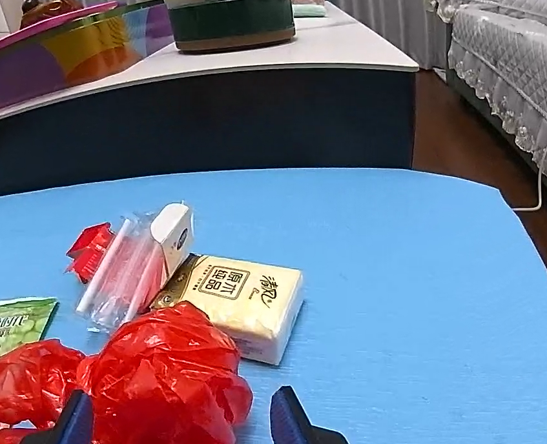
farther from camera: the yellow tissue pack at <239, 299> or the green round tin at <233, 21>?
The more distant is the green round tin.
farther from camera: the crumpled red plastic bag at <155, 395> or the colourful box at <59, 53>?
The more distant is the colourful box.
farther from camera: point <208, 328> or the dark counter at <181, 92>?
The more distant is the dark counter at <181, 92>.
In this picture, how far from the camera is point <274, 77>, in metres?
It's roughly 0.332 metres from the lens.
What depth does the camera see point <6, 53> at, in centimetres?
It's roughly 34.6 centimetres from the lens.
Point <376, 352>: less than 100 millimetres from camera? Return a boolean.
false
